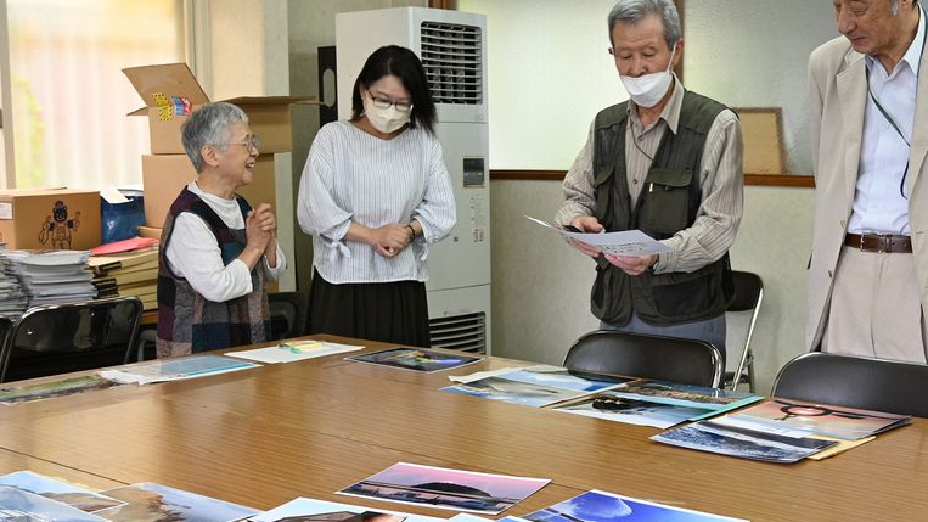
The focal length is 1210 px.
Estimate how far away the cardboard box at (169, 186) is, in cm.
548.0
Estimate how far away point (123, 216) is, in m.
5.480
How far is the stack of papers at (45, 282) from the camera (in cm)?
479.3
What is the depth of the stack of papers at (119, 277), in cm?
510.5
